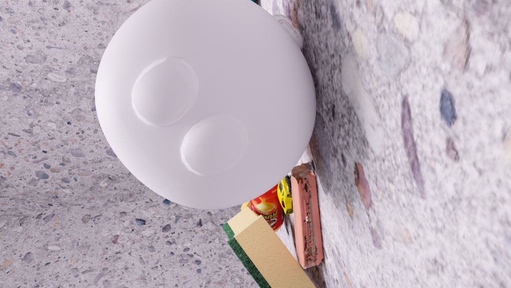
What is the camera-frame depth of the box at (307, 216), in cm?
58.2
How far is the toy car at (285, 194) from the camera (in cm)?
75.4
